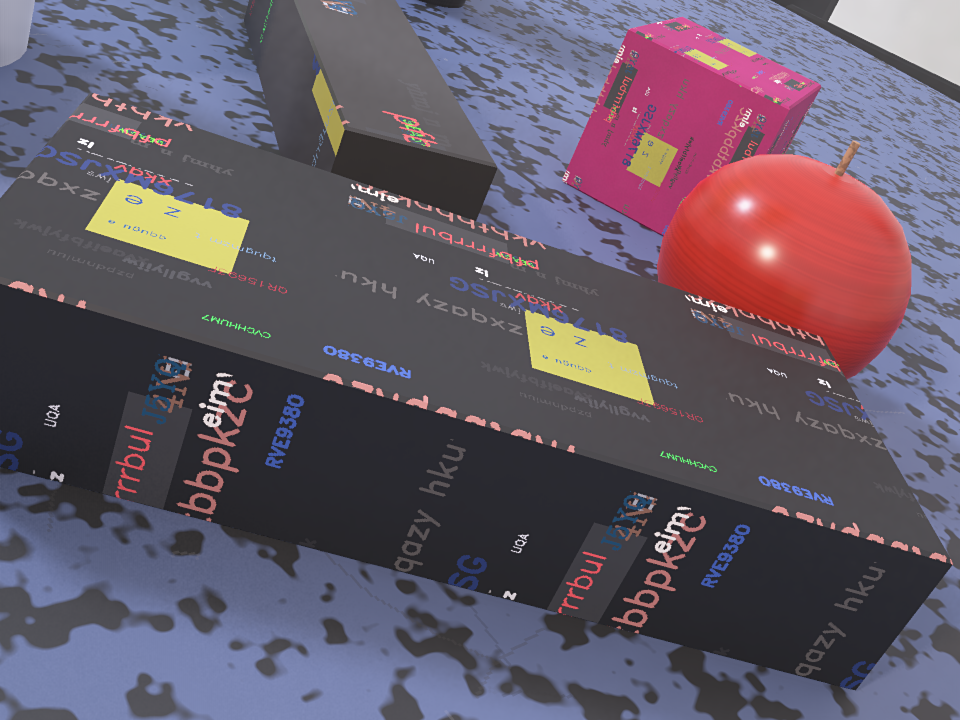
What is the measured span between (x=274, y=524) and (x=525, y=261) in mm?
91

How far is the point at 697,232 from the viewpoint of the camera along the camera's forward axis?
1.038 ft

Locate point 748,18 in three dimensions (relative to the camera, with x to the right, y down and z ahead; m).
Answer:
(0.232, -0.295, 0.968)

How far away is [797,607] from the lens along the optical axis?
0.223 m

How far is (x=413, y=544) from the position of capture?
21.2 centimetres

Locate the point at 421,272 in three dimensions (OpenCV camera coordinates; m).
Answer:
(-0.012, -0.019, 0.238)

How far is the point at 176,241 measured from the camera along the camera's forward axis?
8.31 inches

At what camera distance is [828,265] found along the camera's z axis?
0.984ft

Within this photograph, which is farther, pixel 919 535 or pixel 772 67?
pixel 772 67

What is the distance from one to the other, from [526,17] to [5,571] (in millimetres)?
540

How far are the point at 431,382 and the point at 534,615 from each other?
0.053 m

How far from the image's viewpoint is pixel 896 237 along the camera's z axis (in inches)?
12.29

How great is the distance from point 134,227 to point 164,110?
0.161 metres

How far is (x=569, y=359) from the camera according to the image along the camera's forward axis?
0.753ft

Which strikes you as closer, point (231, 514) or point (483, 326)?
point (231, 514)

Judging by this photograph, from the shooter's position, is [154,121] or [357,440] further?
[154,121]

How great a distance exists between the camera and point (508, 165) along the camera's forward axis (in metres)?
0.432

